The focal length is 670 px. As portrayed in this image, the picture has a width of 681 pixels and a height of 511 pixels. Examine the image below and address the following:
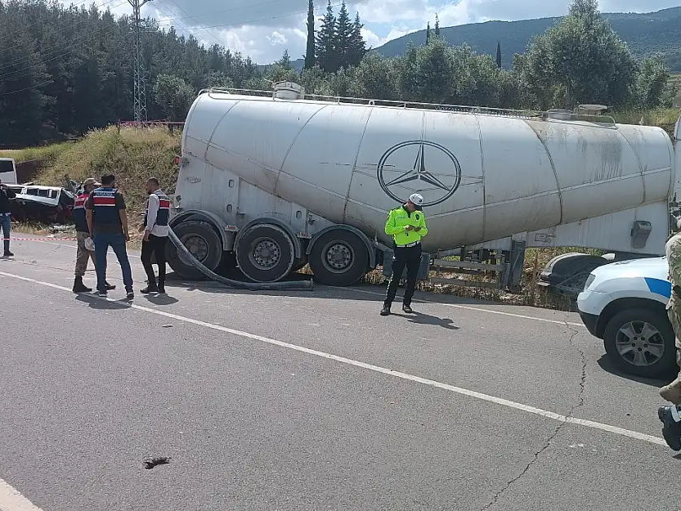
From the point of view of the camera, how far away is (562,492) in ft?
13.0

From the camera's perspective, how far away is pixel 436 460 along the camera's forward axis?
4329 millimetres

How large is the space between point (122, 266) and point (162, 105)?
61.6 meters

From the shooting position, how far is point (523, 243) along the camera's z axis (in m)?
11.2

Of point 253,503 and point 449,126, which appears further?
point 449,126

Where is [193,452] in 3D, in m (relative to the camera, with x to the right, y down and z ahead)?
(-0.95, 1.27, 4.33)

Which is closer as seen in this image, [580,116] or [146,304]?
[146,304]

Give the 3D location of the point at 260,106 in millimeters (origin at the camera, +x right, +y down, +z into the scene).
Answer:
(-1451, -2691, 12170)

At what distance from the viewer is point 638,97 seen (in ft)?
126

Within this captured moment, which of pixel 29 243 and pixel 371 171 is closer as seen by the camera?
pixel 371 171

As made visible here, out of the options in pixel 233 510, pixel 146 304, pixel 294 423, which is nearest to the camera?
pixel 233 510

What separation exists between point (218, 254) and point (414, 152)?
12.7ft

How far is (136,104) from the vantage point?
38378mm

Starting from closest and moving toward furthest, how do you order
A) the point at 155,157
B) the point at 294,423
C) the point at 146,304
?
the point at 294,423
the point at 146,304
the point at 155,157

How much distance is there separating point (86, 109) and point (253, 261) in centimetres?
6788

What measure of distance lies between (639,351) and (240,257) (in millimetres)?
7097

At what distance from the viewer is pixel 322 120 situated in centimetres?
1168

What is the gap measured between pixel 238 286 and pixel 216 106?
11.5 feet

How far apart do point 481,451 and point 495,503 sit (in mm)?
712

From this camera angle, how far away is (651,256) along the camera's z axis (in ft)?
36.4

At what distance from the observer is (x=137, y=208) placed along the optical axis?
80.3 ft

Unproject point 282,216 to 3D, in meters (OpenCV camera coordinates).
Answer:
(-1.03, -0.70, 11.92)

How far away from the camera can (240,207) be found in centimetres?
1214
